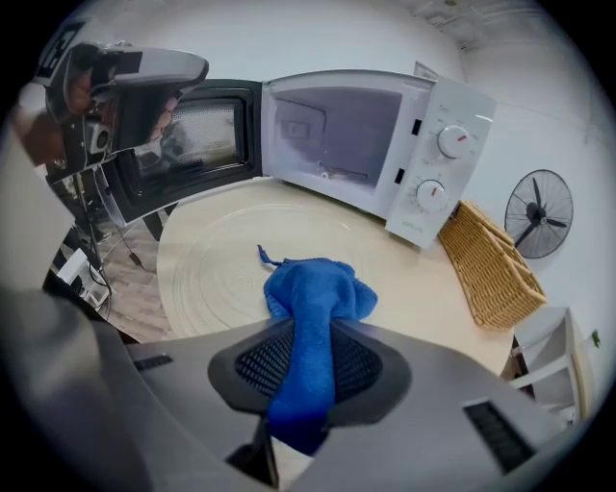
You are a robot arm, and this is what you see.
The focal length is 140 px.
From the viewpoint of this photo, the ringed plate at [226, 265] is 17 centimeters away.
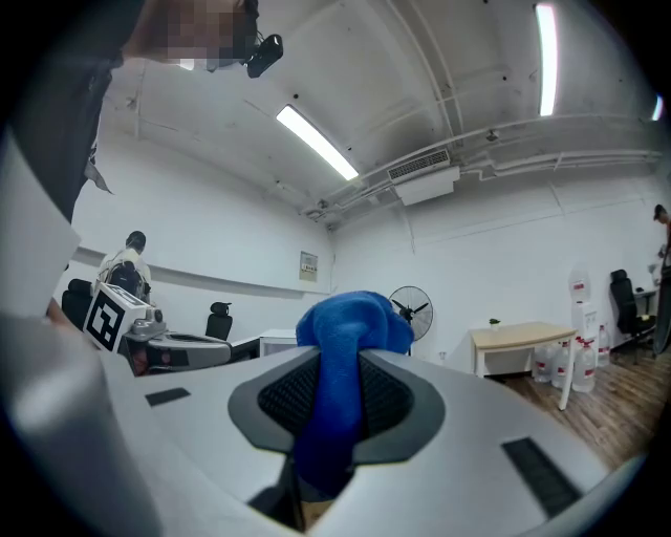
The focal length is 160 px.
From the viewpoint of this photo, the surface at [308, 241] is 315 centimeters away.
